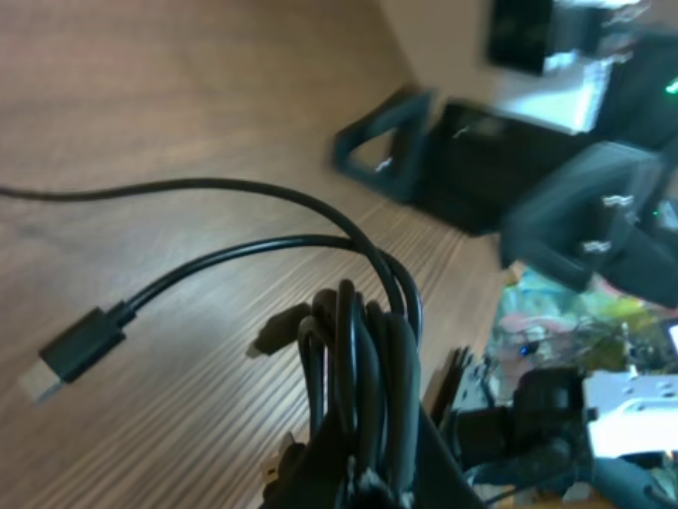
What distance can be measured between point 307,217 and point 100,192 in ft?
0.634

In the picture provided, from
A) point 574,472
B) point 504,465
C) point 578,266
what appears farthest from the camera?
point 504,465

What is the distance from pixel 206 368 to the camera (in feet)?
1.027

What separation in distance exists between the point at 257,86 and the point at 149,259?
0.768 feet

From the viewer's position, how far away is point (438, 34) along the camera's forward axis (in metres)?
0.824

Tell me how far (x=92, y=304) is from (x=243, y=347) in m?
0.106

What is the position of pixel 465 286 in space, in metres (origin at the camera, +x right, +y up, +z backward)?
(0.201, -0.050, -0.710)

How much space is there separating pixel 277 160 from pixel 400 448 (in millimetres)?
404

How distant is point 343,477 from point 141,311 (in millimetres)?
260

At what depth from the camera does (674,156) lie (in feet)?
0.799

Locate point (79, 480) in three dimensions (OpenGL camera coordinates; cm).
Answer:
(-12.8, -11.2, -23.7)

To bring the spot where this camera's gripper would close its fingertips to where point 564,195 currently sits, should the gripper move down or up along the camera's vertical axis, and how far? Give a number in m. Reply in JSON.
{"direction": "up", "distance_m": 0.056}

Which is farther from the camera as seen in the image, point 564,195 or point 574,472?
point 574,472

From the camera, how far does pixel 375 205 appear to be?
22.37 inches

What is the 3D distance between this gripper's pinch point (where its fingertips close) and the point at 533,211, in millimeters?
101

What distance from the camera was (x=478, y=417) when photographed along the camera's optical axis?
46.4 centimetres

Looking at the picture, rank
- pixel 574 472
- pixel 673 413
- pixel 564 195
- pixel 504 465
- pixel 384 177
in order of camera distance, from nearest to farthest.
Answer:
pixel 564 195, pixel 384 177, pixel 673 413, pixel 574 472, pixel 504 465

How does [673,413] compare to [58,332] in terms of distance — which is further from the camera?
[673,413]

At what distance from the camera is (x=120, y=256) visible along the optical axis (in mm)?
294

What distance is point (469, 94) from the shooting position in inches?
32.95

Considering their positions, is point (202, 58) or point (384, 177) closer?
point (384, 177)

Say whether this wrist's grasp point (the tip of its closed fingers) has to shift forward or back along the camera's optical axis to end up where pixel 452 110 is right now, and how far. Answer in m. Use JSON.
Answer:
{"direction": "forward", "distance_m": 0.152}

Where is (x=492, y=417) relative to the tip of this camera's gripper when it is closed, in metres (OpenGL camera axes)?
(0.149, -0.133, -0.360)

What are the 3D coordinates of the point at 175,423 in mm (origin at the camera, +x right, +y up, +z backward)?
(-97, -101, -284)

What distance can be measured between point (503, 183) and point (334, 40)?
0.496 metres

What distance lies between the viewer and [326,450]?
0.224 ft

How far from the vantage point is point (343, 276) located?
1.536ft
